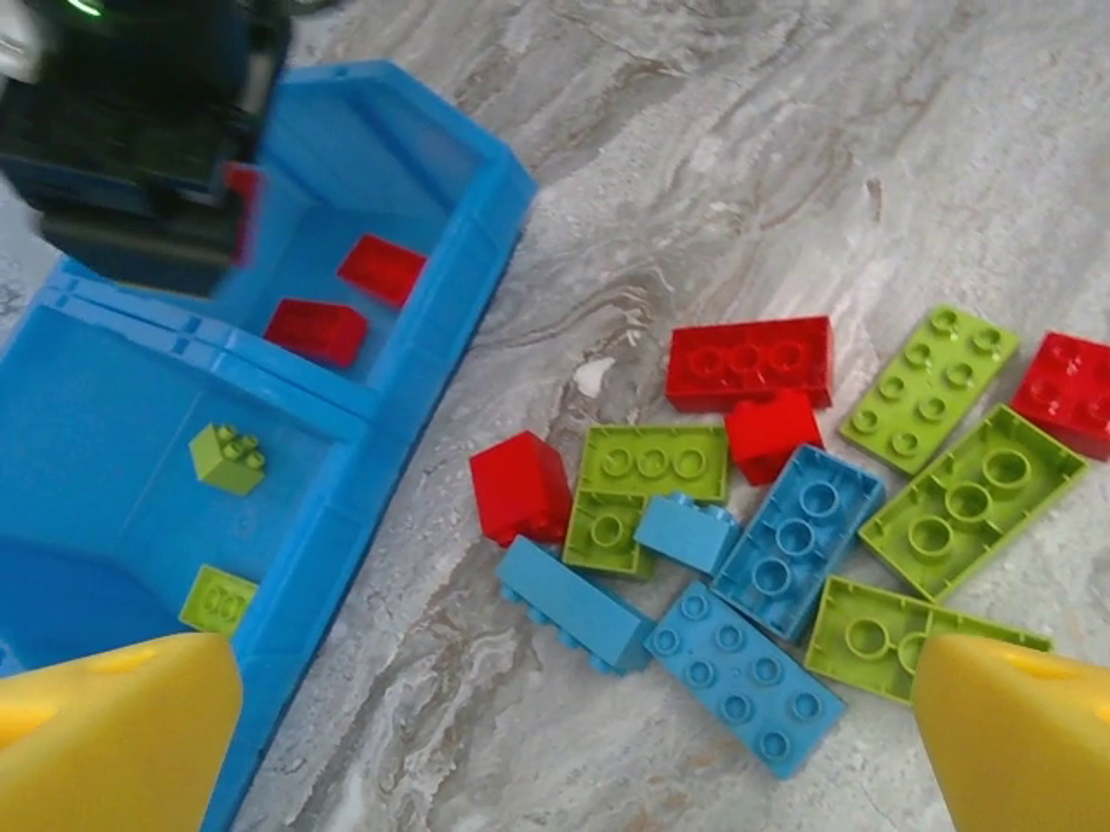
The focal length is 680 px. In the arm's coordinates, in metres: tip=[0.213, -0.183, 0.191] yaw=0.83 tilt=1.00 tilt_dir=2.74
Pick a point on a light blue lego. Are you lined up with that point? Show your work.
Light blue lego: pixel (776, 709)
Going straight down, the gripper lands at: (799, 723)
Gap right in the picture ~ -0.007 m
Gap up in the picture ~ 0.005 m
Picture right, in the arm's axes = (cos(yaw), sin(yaw)) = (cos(0.83), sin(0.83)) = (0.675, 0.738)
Picture up, in the arm's axes = (-sin(yaw), cos(yaw)) = (-0.738, 0.675)
Move = gap right * picture right + gap up * picture up = -0.007 * (0.675, 0.738) + 0.005 * (-0.738, 0.675) = (-0.008, -0.002) m
Target = tip + move = (0.213, -0.183) + (-0.008, -0.002) = (0.205, -0.185) m
Distance to move = sqrt((-0.008)**2 + (-0.002)**2) = 0.008 m
Lined up (within 0.02 m)? 0.008 < 0.02, so yes
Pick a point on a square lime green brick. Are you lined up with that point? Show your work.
Square lime green brick: pixel (229, 460)
Going straight down, the gripper lands at: (799, 723)
Gap right in the picture ~ -0.288 m
Gap up in the picture ~ 0.140 m
Picture right, in the arm's axes = (cos(yaw), sin(yaw)) = (cos(0.83), sin(0.83)) = (0.675, 0.738)
Picture up, in the arm's axes = (-sin(yaw), cos(yaw)) = (-0.738, 0.675)
Move = gap right * picture right + gap up * picture up = -0.288 * (0.675, 0.738) + 0.140 * (-0.738, 0.675) = (-0.298, -0.118) m
Target = tip + move = (0.213, -0.183) + (-0.298, -0.118) = (-0.085, -0.301) m
Distance to move = sqrt((-0.298)**2 + (-0.118)**2) = 0.321 m
Lined up (within 0.02 m)? 0.321 >= 0.02, so no
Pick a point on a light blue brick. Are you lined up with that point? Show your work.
Light blue brick: pixel (595, 619)
Going straight down, the gripper lands at: (799, 723)
Gap right in the picture ~ -0.065 m
Gap up in the picture ~ 0.035 m
Picture right, in the arm's axes = (cos(yaw), sin(yaw)) = (cos(0.83), sin(0.83)) = (0.675, 0.738)
Picture up, in the arm's axes = (-sin(yaw), cos(yaw)) = (-0.738, 0.675)
Move = gap right * picture right + gap up * picture up = -0.065 * (0.675, 0.738) + 0.035 * (-0.738, 0.675) = (-0.070, -0.024) m
Target = tip + move = (0.213, -0.183) + (-0.070, -0.024) = (0.143, -0.207) m
Distance to move = sqrt((-0.070)**2 + (-0.024)**2) = 0.074 m
Lined up (within 0.02 m)? 0.074 >= 0.02, so no
